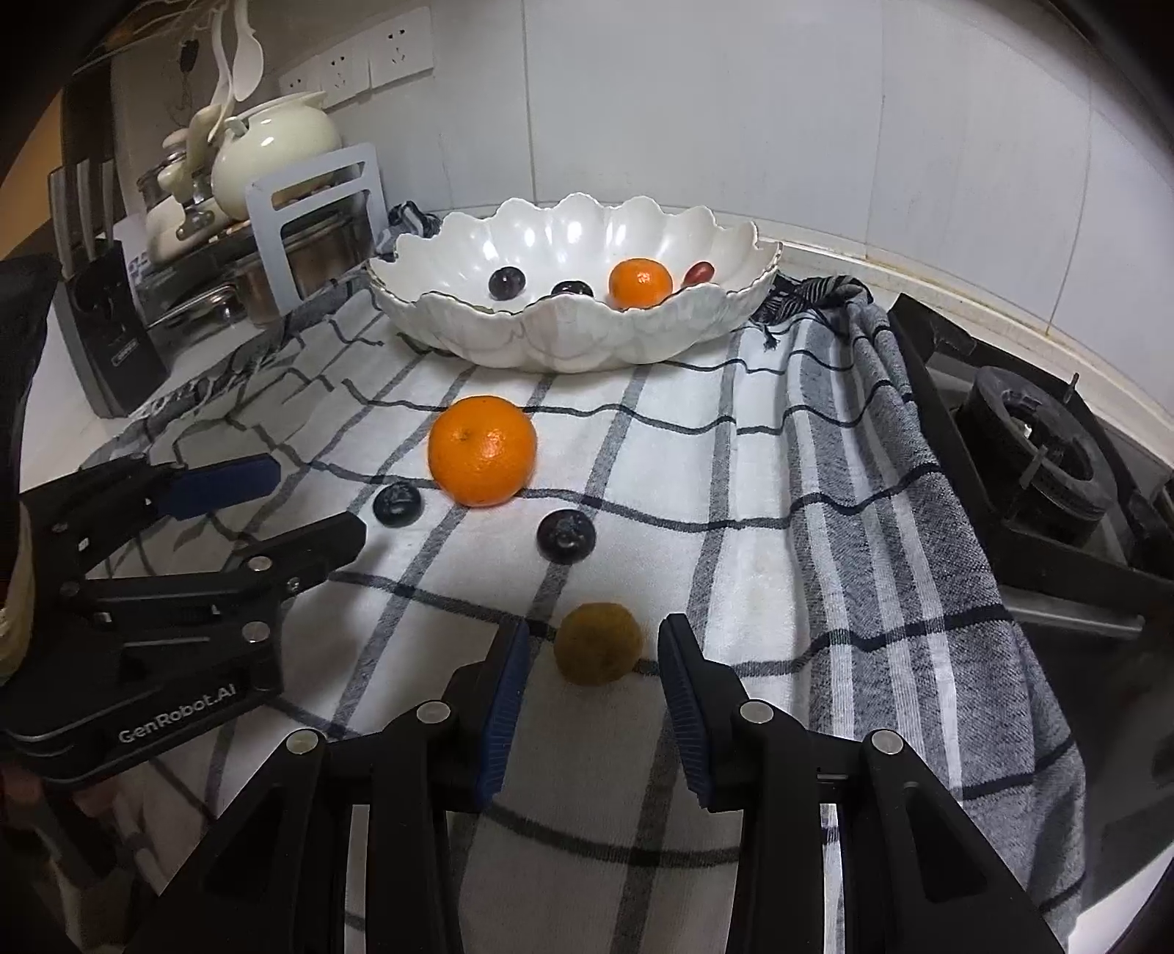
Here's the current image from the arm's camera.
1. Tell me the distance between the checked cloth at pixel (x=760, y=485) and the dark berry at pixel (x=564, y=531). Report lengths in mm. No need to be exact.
91
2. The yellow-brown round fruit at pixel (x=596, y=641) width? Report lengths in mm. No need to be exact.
27
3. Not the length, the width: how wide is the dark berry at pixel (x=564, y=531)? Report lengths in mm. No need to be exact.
22
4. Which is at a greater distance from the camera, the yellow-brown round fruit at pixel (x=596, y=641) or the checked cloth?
checked cloth
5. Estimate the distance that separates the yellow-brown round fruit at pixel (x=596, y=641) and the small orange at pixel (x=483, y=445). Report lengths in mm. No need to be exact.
86
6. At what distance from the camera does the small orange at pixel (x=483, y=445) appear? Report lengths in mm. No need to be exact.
170
